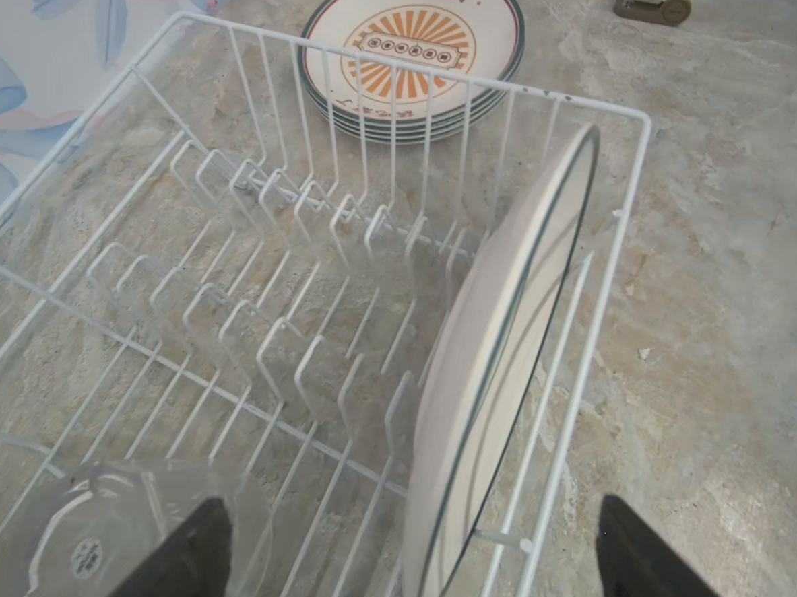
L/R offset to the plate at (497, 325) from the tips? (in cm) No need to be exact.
Close to 2 centimetres right.

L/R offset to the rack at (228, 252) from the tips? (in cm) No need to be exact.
Close to 15 centimetres left.

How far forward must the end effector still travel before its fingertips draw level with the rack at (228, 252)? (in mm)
It's 273 millimetres.

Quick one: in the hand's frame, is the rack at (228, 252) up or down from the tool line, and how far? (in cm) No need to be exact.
Shift 7 centimetres down.

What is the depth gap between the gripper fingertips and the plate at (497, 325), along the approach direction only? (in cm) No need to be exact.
Something like 3 centimetres.

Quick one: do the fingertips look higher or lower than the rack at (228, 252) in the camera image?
In the camera image, the fingertips appear lower than the rack at (228, 252).

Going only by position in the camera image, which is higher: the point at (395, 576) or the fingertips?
In the camera image, the fingertips appear higher than the point at (395, 576).

